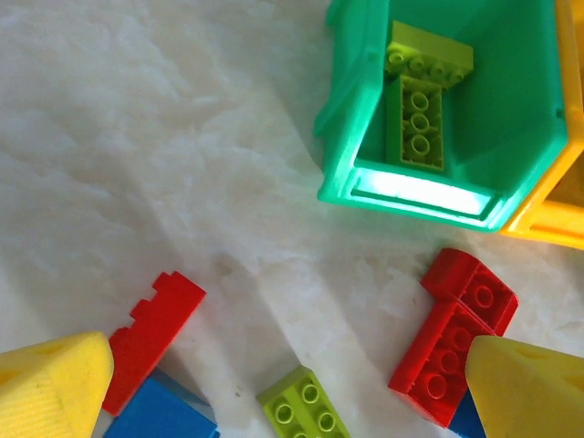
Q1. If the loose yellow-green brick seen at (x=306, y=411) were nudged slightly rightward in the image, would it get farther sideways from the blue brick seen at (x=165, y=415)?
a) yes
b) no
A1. a

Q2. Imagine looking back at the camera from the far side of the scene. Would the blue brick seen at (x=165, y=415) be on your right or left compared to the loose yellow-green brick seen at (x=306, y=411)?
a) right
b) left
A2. a

